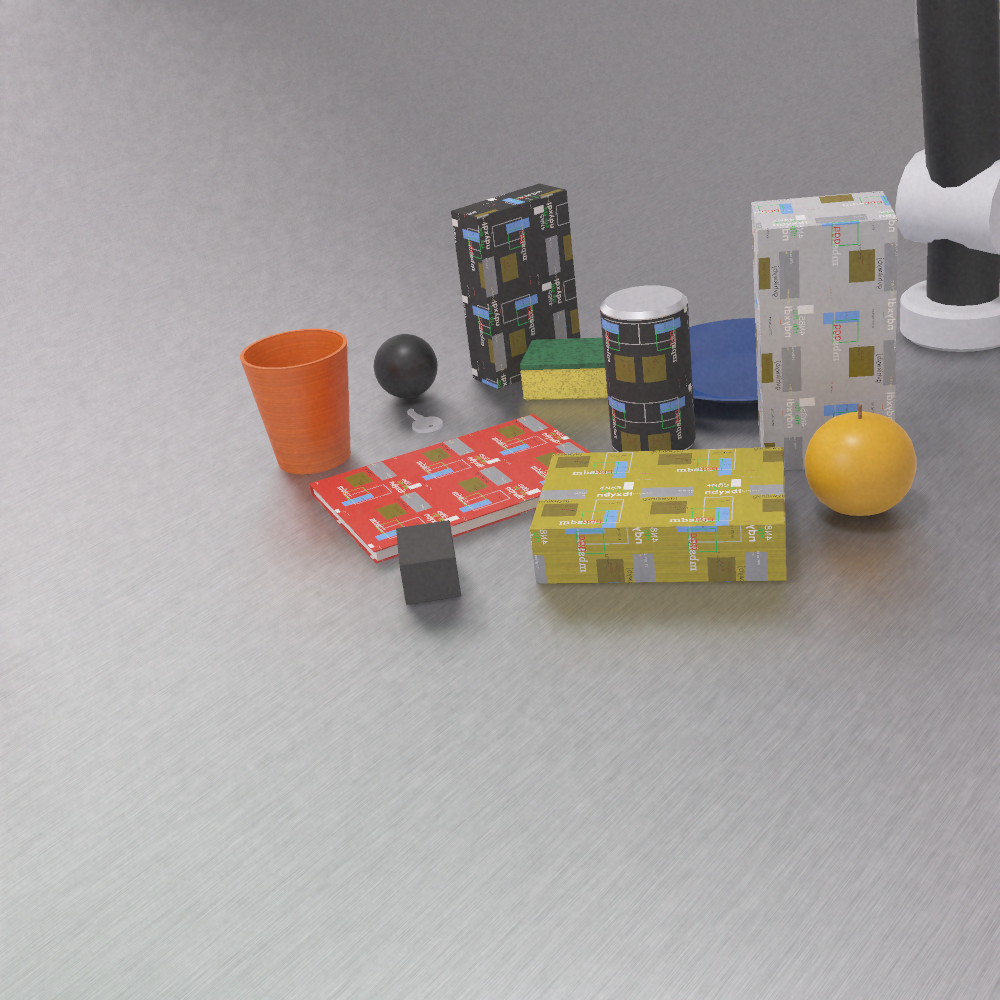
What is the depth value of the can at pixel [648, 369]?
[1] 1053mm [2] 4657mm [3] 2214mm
1
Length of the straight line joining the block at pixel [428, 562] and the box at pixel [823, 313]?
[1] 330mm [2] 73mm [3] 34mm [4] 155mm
1
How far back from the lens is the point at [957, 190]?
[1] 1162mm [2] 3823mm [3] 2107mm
1
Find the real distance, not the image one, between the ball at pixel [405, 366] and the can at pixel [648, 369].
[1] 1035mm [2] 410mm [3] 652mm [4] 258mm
4
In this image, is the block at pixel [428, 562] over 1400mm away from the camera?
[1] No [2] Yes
1
